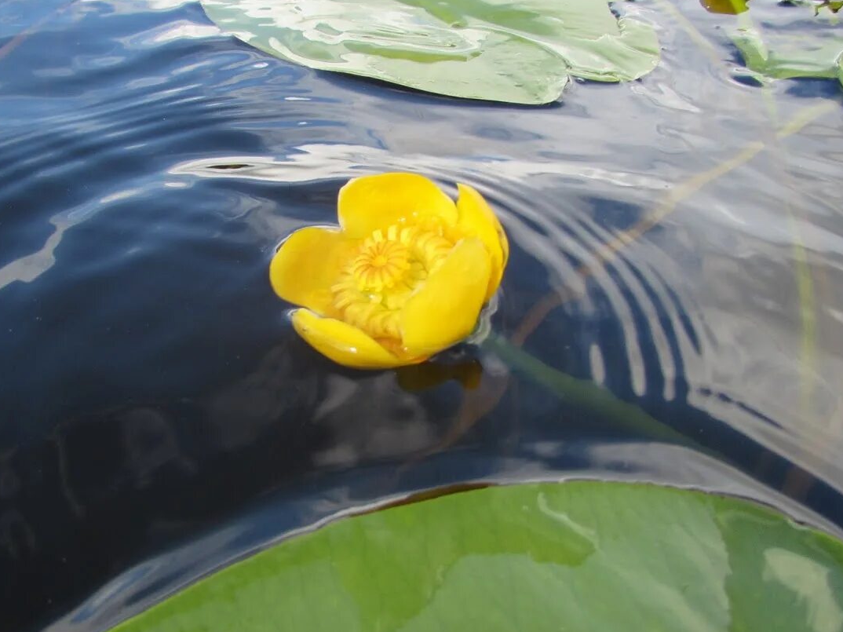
Operator: How far from the camera would you say the surface at (258, 511) is?
a. 17.6 cm
b. 8.1 cm
Robot: a. 17.6 cm
Operator: What's the depth to the floating lily pad located at (540, 593)?
a. 14.8 cm
b. 26.7 cm
c. 8.2 cm
d. 4.6 cm
Robot: a. 14.8 cm
Operator: Depth reading at the yellow petal located at (345, 342)?
a. 7.8 cm
b. 28.6 cm
c. 18.5 cm
d. 12.0 cm
Robot: c. 18.5 cm
Operator: Which is the more faraway one, the surface at (234, 535) or the surface at (557, 202)?
a. the surface at (234, 535)
b. the surface at (557, 202)
Robot: b. the surface at (557, 202)
